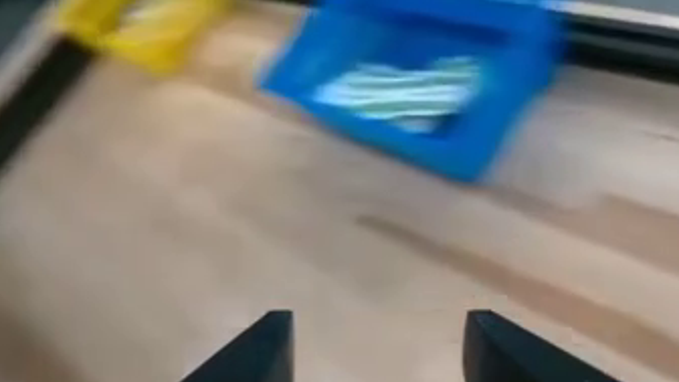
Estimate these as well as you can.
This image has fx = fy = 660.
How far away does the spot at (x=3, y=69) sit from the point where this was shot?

About 764 mm.

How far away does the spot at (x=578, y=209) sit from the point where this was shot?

About 327 mm.

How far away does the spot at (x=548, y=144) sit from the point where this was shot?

About 356 mm.

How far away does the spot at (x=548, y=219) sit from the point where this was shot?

About 331 mm.

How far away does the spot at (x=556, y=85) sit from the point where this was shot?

About 374 mm.

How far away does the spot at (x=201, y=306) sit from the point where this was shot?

About 413 mm.

